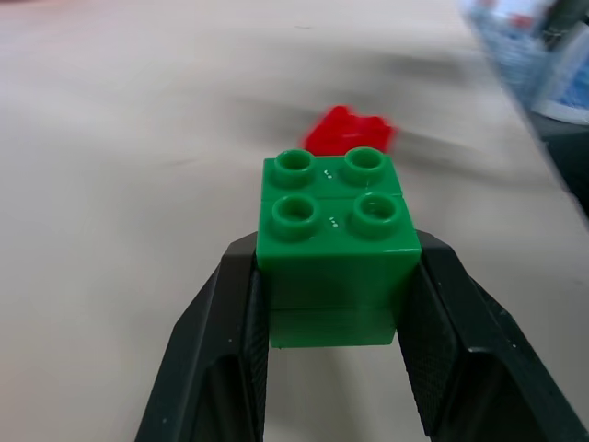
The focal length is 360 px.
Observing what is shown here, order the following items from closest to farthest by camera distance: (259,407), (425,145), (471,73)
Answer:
(259,407) → (425,145) → (471,73)

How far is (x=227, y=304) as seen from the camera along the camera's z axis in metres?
0.065

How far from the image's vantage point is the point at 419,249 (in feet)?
0.231

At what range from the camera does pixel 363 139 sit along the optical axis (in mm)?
156

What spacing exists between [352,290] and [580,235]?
15.8 cm

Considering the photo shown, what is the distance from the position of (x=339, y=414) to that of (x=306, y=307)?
3.7cm

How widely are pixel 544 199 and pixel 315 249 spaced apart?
0.176m

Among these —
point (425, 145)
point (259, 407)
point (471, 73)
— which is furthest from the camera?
point (471, 73)

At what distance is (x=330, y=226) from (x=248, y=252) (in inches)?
0.74

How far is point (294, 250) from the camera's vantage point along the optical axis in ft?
0.231

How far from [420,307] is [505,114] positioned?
0.235 metres

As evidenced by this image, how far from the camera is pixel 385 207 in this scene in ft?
0.247

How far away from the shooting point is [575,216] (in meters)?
0.182

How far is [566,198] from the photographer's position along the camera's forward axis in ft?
0.629

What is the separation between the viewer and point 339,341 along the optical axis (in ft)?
0.311

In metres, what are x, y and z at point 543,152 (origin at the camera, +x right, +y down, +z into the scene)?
(0.154, -0.043, 0.221)

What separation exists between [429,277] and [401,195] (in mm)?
19

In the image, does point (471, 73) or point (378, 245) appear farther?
point (471, 73)

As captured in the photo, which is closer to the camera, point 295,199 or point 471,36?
point 295,199

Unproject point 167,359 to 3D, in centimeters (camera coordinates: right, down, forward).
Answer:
(-2.1, 2.3, 6.1)

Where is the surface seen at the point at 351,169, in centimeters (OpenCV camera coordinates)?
(1.3, -1.2, 8.3)

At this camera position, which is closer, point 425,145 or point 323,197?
point 323,197

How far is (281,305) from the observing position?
8.1cm
